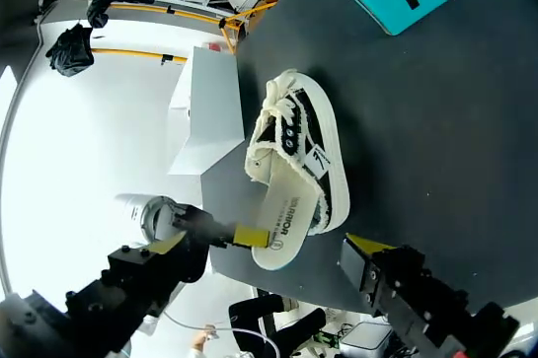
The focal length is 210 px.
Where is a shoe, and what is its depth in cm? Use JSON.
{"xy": [295, 158], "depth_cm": 23.9}
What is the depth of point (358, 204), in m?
0.257
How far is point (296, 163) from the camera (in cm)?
23.7
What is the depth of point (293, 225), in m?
0.230
